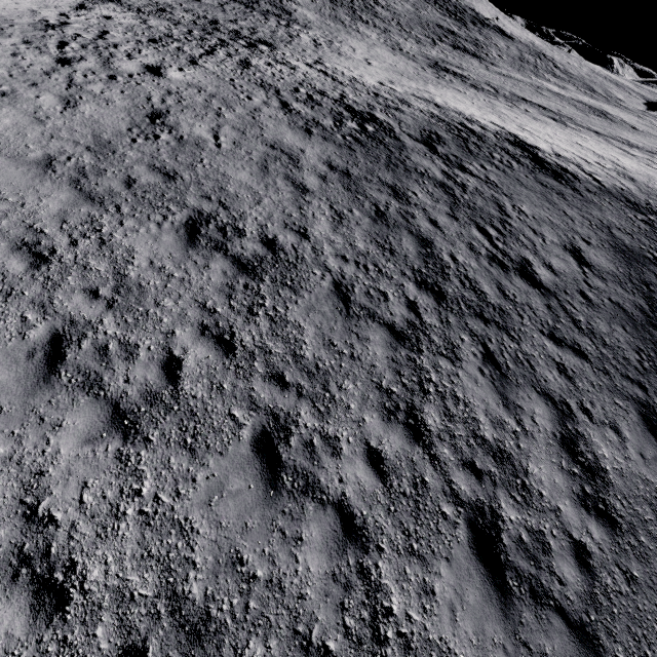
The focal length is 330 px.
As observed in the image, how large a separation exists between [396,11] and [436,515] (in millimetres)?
64958

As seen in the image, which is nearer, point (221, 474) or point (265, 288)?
point (221, 474)

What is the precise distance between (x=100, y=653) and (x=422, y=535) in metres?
4.63

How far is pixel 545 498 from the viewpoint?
253 inches

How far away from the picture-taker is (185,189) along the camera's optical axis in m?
9.16

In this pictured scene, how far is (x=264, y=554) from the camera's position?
487 cm

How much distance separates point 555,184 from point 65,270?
19.2 meters

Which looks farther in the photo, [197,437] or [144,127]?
[144,127]

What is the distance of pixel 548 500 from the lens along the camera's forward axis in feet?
21.0

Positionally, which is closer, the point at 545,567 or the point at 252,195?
the point at 545,567

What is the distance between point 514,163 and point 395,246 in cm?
1105

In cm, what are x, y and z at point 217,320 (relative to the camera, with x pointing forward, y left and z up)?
(690, 234, 16)

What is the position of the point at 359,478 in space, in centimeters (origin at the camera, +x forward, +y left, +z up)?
(582, -55, -266)

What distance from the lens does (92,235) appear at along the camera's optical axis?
7.39 metres

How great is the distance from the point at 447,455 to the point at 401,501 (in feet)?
4.43

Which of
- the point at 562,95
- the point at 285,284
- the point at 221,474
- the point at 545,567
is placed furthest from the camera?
the point at 562,95

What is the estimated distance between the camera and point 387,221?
1058 cm

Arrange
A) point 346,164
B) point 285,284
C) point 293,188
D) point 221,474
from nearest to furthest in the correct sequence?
point 221,474
point 285,284
point 293,188
point 346,164

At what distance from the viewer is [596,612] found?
5504 millimetres

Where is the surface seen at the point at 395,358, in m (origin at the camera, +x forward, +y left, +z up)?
(7.47, -1.53, -0.69)

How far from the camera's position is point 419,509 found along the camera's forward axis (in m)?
5.77

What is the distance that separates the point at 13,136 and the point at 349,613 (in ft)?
43.6

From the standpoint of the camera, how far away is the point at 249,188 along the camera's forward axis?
32.6 feet
